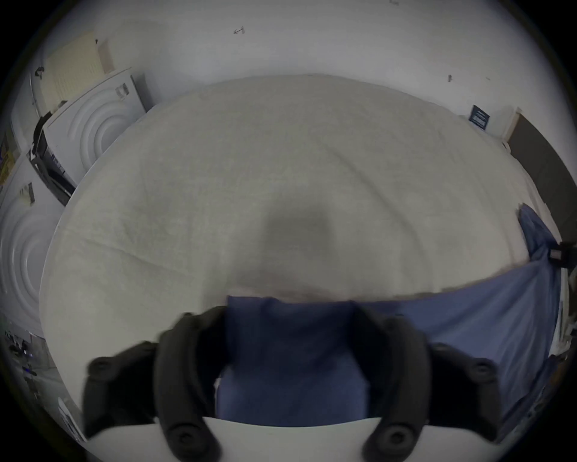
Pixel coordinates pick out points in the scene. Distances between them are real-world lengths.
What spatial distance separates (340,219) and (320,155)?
81 millimetres

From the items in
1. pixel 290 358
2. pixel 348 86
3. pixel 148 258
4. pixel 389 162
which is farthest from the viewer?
pixel 348 86

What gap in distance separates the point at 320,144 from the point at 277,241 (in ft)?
0.415

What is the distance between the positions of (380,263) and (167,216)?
188 millimetres

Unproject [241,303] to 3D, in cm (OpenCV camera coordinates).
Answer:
(-3.1, 4.6, 10.1)

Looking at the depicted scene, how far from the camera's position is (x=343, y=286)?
4.04 inches

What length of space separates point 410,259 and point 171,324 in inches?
7.18

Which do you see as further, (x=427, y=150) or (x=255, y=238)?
(x=427, y=150)

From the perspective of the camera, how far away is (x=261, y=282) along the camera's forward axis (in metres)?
0.107

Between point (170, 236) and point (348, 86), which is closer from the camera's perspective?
point (170, 236)

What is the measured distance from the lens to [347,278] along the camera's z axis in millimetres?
105

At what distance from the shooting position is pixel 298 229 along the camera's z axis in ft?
0.409

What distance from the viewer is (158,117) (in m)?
0.343

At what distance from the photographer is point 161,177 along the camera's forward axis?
0.172 m

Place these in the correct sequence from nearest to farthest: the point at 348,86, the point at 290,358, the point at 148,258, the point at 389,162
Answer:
the point at 290,358 → the point at 148,258 → the point at 389,162 → the point at 348,86

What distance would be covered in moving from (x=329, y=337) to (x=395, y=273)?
2.46 inches

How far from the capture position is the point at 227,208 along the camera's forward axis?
13.8 centimetres

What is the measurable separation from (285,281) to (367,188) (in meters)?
0.107

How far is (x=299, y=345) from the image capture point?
3.51 inches

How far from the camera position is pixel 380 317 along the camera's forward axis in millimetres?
78

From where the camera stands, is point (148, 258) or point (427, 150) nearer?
point (148, 258)

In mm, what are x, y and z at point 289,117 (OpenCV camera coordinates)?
(2, -169, 217)

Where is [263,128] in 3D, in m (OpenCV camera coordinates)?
(-0.034, -0.138, 0.202)
